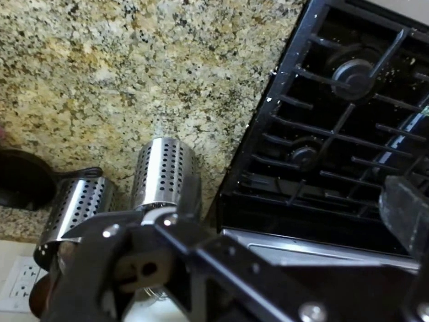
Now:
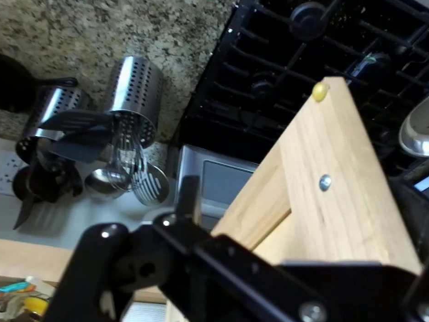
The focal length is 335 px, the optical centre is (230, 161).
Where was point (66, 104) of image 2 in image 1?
[89, 197]
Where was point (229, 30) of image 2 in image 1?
[268, 99]
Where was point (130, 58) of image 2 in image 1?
[158, 140]
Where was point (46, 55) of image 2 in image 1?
[68, 147]
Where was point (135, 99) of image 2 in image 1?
[170, 187]
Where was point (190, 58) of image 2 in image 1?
[224, 132]
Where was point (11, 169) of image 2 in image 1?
[28, 279]
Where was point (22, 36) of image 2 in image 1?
[42, 130]
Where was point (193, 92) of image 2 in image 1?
[228, 167]
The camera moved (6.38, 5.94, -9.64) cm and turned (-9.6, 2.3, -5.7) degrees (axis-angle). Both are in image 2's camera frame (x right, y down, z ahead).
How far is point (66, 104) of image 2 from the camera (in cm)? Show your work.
Same point in image 1: (89, 197)
Lens distortion: small
Without the rotation = (89, 197) rotated by (9.6, -2.3, 5.7) degrees = (73, 126)
Disparity in y = 126 - 104 = 22 px
Pixels from centre = 126 - 161 = -35 px
Depth = (focal length * move down - pixels from centre * move ahead) / disparity = (335 * 5.94 - (-35) * (-9.64)) / 22 = (1989.9 - 337.4) / 22 = 1652.5 / 22 = 75.1 cm
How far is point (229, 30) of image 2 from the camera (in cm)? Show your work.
Same point in image 1: (268, 99)
Lens distortion: small
Without the rotation = (268, 99) rotated by (9.6, -2.3, 5.7) degrees = (265, 43)
Disparity in x = 265 - 229 = 36 px
Pixels from centre = 265 - 230 = 35 px
Depth = (focal length * move right - pixels from centre * move ahead) / disparity = (335 * 6.38 - 35 * (-9.64)) / 36 = (2137.3 - (-337.4)) / 36 = 2474.7 / 36 = 68.7 cm
